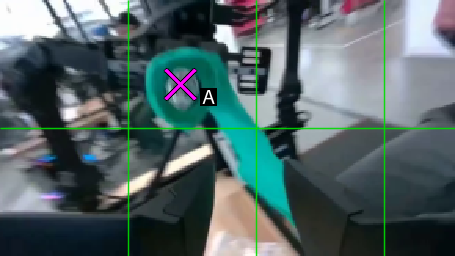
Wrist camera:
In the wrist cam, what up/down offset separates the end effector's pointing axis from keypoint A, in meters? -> Up: 0.037 metres.
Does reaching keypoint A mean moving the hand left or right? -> Left.
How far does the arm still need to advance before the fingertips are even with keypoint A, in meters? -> 0.017 metres.
